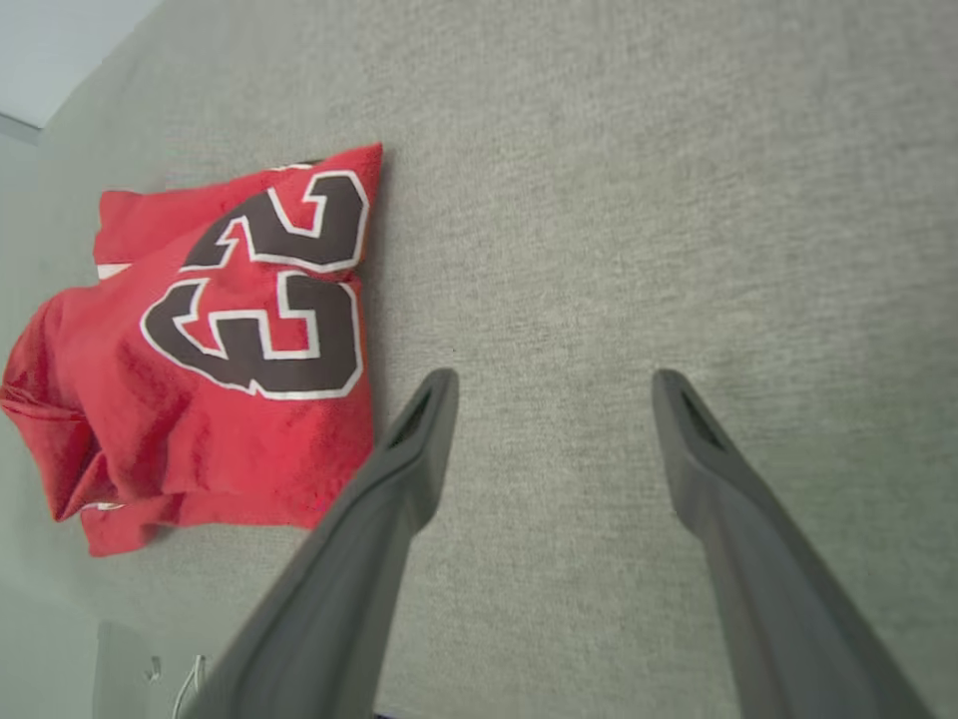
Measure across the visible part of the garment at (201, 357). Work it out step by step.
True size ≈ 16.2 cm
Edges: (178, 191), (224, 522)
Size in pixels = √((224 - 178)² + (522 - 191)²) = 334 px
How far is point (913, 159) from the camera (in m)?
0.114
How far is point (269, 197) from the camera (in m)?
0.179
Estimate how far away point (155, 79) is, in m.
0.333
